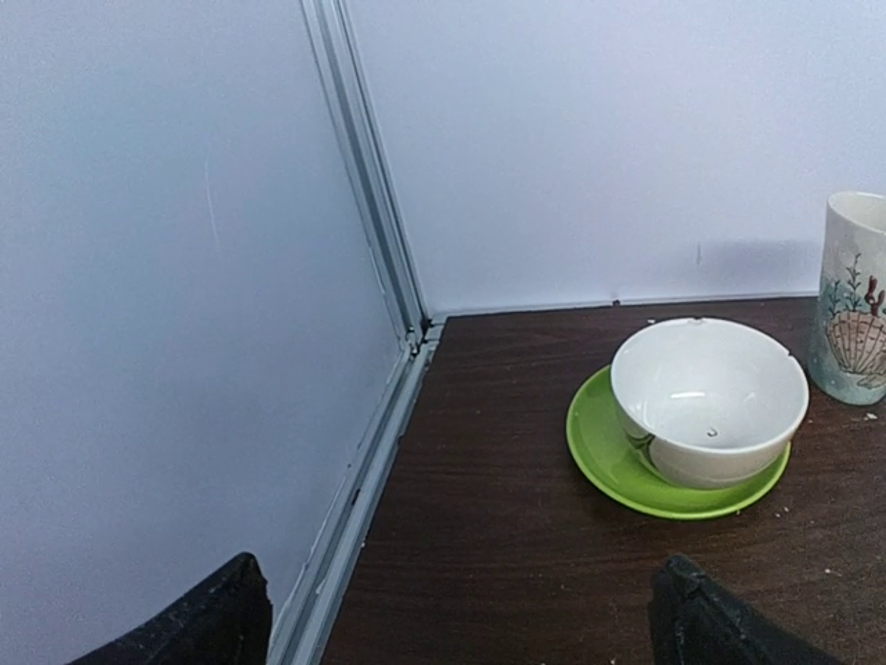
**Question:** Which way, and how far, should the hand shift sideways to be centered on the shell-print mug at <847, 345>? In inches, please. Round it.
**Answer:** 11 right

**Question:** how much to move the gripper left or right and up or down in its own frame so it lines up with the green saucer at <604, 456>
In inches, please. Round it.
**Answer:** 4 right; 4 down

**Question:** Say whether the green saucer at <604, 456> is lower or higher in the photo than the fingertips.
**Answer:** higher

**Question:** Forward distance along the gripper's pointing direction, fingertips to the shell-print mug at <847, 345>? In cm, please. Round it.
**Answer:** 16

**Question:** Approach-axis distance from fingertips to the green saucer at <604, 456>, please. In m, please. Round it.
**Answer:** 0.16

